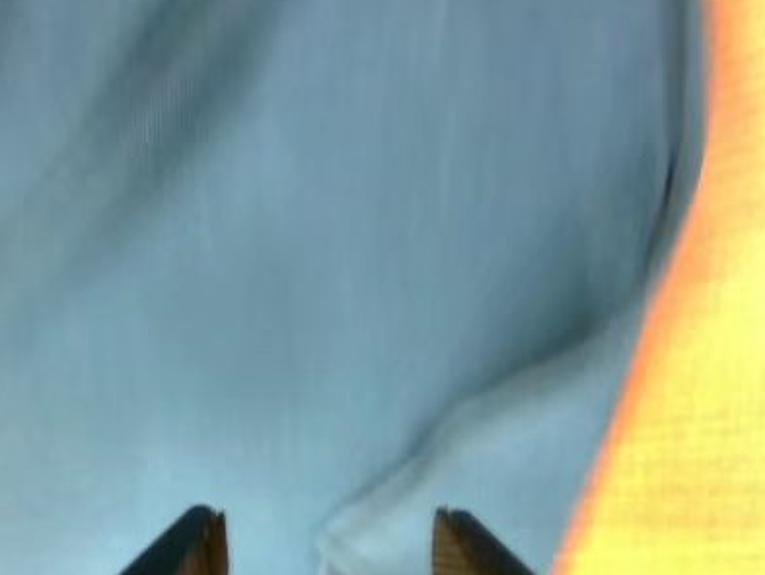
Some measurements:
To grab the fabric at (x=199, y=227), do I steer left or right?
Left
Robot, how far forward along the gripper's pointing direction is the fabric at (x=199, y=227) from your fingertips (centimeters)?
12.0 cm
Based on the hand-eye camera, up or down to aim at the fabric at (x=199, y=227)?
Up
